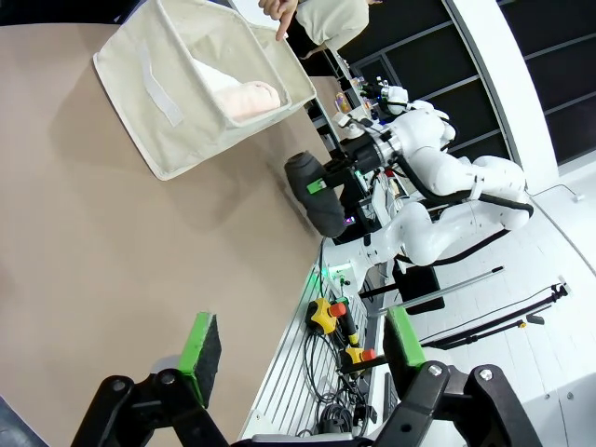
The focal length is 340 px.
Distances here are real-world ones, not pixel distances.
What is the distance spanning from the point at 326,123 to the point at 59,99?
6.422 ft

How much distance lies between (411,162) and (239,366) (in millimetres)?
565

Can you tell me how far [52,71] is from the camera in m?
0.30

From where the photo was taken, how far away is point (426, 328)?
2.91m

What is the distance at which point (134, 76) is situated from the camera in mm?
362

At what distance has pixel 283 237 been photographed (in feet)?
2.20

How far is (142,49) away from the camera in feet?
1.13

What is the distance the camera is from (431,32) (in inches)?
144.47

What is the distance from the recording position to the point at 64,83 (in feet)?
1.04

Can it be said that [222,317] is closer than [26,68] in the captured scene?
No

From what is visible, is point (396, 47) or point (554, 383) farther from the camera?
point (396, 47)

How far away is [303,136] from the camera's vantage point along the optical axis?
1.02 metres

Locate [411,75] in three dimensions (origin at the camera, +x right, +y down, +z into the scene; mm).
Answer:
(1513, -2043, 4033)

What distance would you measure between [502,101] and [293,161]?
13.483 ft

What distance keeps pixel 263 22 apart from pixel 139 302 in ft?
4.40

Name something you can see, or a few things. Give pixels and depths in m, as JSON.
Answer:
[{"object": "table", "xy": [112, 251], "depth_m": 0.320}]

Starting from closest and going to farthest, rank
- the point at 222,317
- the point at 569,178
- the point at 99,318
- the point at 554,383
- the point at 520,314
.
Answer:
the point at 99,318
the point at 222,317
the point at 520,314
the point at 554,383
the point at 569,178

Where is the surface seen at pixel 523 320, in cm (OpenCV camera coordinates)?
(86.9, 35.3, 106.5)
